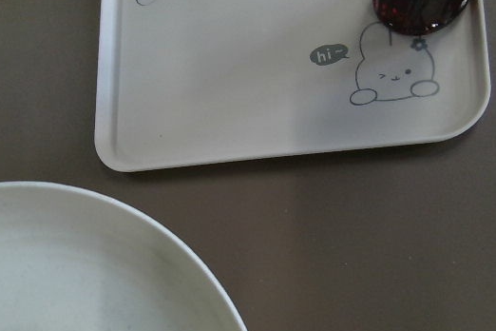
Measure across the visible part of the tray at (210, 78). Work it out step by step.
Real span ≈ 30.7 cm
Edges: (97, 83), (489, 83)
Span in pixels = 489 − 97 = 392 px
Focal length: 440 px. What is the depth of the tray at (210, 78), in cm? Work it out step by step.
Distance = focal length × real span ÷ span in pixels = 440 × 30.7 ÷ 392 = 34.5 cm
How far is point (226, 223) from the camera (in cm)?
34.4
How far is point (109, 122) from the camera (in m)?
0.388
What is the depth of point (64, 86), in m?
0.418
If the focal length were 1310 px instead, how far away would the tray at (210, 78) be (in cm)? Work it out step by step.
Distance = focal length × real span ÷ span in pixels = 1310 × 30.7 ÷ 392 = 102.6 cm
